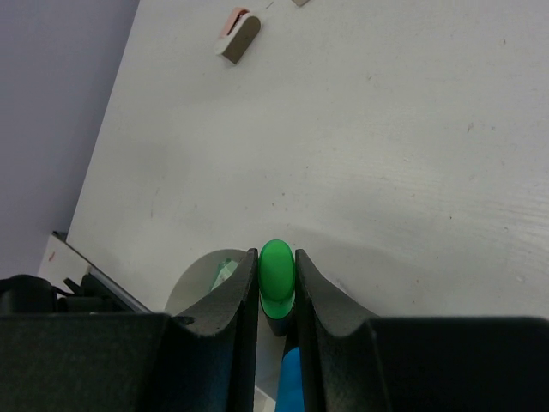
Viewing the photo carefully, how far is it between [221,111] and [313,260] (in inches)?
9.22

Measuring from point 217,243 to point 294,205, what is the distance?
11.0 centimetres

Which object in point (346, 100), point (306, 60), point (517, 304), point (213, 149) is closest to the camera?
point (517, 304)

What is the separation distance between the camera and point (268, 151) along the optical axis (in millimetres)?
363

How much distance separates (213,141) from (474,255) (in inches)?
12.41

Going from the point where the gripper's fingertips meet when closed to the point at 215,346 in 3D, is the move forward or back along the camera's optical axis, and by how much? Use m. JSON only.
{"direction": "back", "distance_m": 0.107}

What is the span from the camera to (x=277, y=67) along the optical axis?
1.246ft

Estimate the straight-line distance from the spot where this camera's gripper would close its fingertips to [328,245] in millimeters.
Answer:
154

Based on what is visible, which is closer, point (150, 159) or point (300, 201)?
point (300, 201)

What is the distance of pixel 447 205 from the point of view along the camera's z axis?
9.61 inches

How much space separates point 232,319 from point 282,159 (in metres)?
0.282

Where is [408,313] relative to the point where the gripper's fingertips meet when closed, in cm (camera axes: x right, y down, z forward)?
(9.5, 5.7, 9.6)

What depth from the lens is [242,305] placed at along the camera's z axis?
90 millimetres

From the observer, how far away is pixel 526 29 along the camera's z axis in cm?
23.5

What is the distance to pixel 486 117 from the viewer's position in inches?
9.43

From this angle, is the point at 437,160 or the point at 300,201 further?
the point at 300,201

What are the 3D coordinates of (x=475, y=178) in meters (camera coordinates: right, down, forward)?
(0.137, -0.023, 0.236)

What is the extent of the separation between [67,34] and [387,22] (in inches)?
23.48

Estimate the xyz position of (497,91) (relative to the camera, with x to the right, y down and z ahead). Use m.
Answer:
(0.155, -0.086, 0.239)

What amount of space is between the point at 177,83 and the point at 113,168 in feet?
0.626

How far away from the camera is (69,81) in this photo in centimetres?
63.0

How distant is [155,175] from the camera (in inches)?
19.29

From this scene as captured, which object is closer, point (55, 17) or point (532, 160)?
point (532, 160)

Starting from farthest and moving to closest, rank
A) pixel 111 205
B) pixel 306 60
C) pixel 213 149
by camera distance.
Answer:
pixel 111 205, pixel 213 149, pixel 306 60

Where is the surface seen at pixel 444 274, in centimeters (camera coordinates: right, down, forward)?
(11.5, 4.4, 23.7)

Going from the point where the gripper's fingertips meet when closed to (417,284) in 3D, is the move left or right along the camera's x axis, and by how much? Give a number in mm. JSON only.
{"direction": "right", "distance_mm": 101}

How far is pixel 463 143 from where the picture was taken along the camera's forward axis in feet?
0.806
